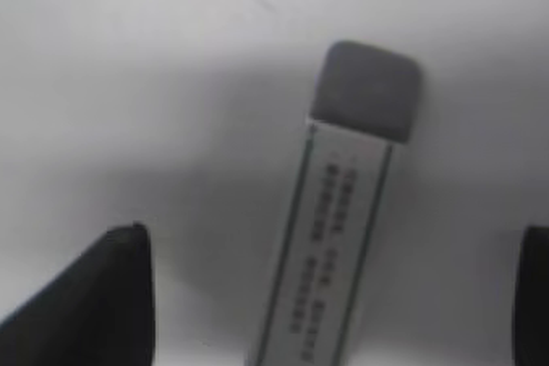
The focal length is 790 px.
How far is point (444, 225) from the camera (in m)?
0.13
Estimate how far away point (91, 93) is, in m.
0.13
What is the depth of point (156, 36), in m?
0.12
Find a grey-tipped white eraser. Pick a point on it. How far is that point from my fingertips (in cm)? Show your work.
Where the fingertips would meet: pixel (332, 305), depth: about 12.0 cm
Grey-tipped white eraser: pixel (331, 255), depth: about 12.2 cm
Forward = object depth - fingertip depth = 12.2 - 12.0 = 0.2 cm
Right of the fingertips: about 0.0 cm
Down from the fingertips: about -0.7 cm
Distance = sqrt(forward^2 + right^2 + down^2) = sqrt(0.2^2 + 0.0^2 + (-0.7)^2) = 0.7 cm
